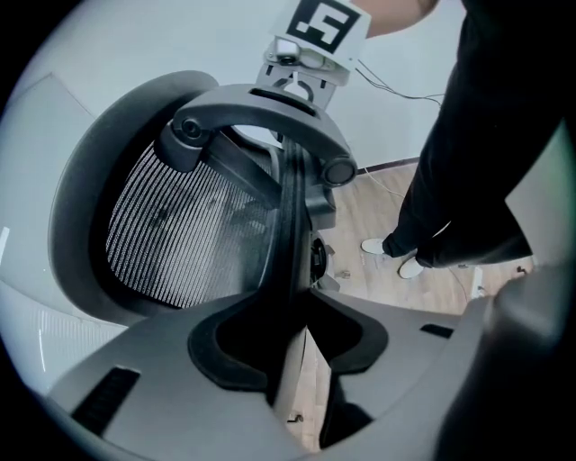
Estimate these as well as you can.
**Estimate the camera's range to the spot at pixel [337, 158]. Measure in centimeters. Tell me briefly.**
The camera is 13.7 cm from the spot at pixel [337, 158].

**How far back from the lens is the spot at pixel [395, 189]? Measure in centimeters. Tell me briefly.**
The camera is 102.2 cm from the spot at pixel [395, 189].

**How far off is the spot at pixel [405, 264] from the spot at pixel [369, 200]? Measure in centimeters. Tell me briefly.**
Somewhere around 60.6 cm.

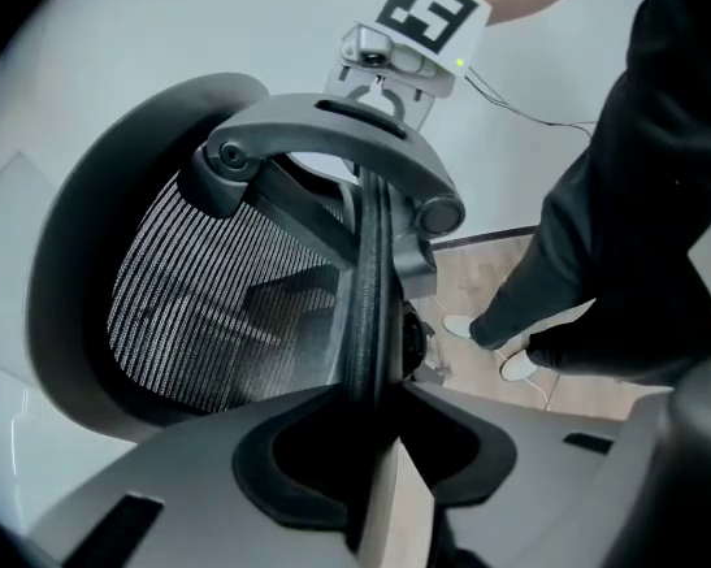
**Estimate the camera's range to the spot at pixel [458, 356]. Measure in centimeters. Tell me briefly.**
The camera is 88.7 cm from the spot at pixel [458, 356].

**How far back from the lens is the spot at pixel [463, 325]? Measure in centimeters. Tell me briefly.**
The camera is 95.5 cm from the spot at pixel [463, 325].

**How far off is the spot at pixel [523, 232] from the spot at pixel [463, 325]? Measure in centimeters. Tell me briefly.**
Somewhere around 81.7 cm.

